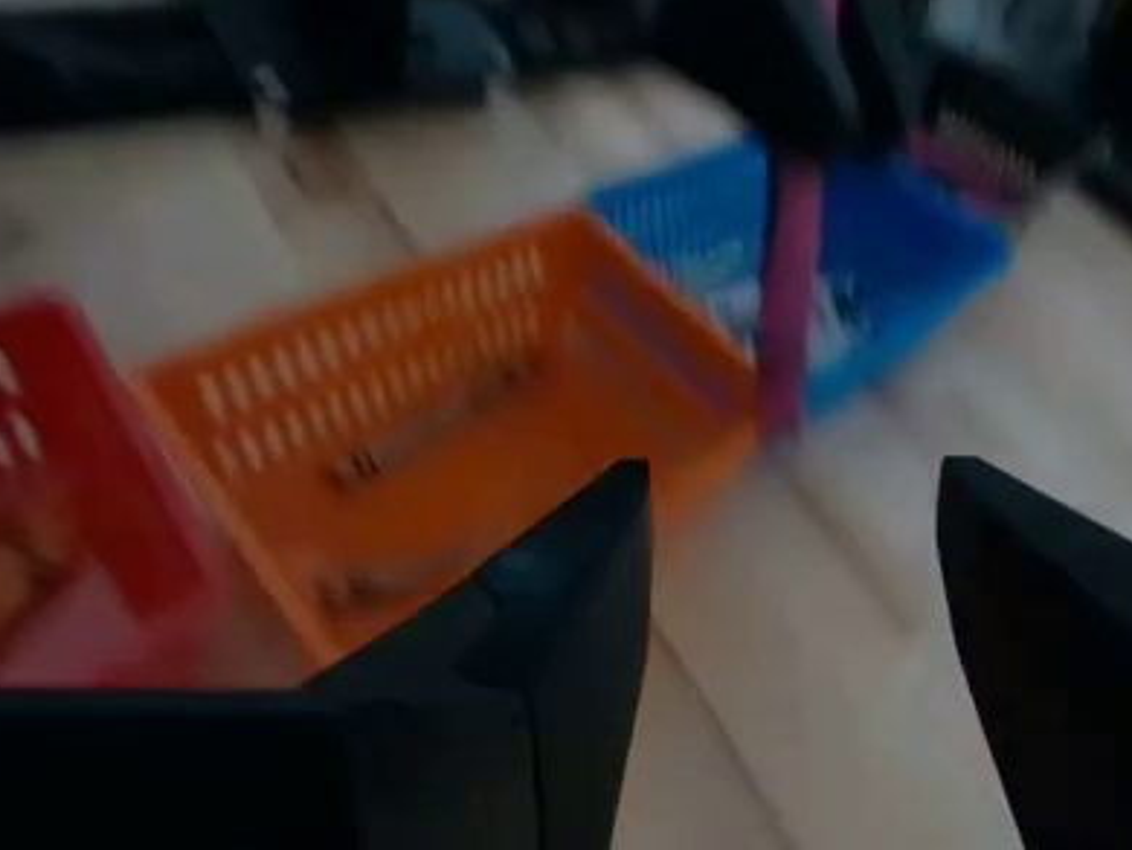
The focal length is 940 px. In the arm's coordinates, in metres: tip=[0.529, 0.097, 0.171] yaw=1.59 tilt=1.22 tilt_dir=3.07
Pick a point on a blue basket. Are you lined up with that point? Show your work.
Blue basket: pixel (886, 242)
Going straight down, the gripper lands: below the image
Gap right in the image ~ 0.104 m
Gap up in the image ~ 0.273 m
Image right, in the arm's axes = (cos(yaw), sin(yaw)) = (cos(1.59), sin(1.59)) = (-0.019, 1.000)
Image up, in the arm's axes = (-sin(yaw), cos(yaw)) = (-1.000, -0.019)
Move = gap right * image right + gap up * image up = 0.104 * (-0.019, 1.000) + 0.273 * (-1.000, -0.019) = (-0.275, 0.099) m
New position = tip + move = (0.529, 0.097) + (-0.275, 0.099) = (0.254, 0.196) m
Length of the move = sqrt((-0.275)**2 + 0.099**2) = 0.292 m
Lined up (within 0.02 m)? 0.292 >= 0.02, so no
